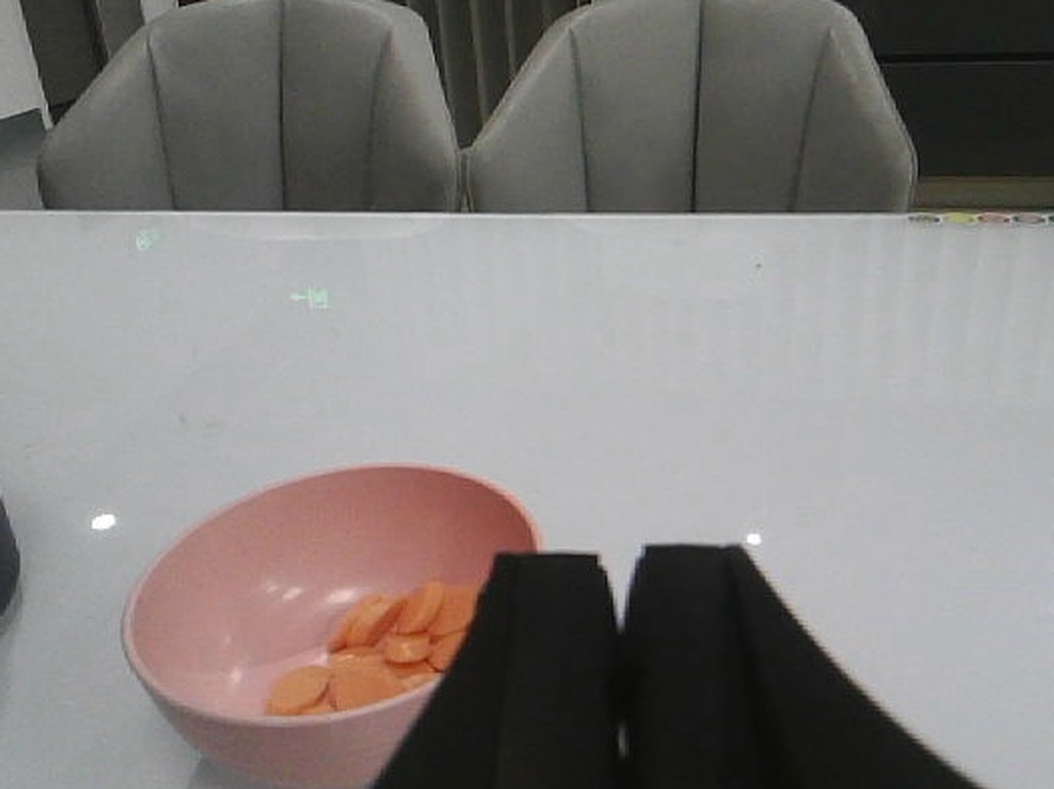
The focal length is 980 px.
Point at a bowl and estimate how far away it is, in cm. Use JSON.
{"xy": [245, 599], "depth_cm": 36.5}
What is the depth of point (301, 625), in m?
0.38
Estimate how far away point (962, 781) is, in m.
0.07
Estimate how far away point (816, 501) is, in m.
0.47
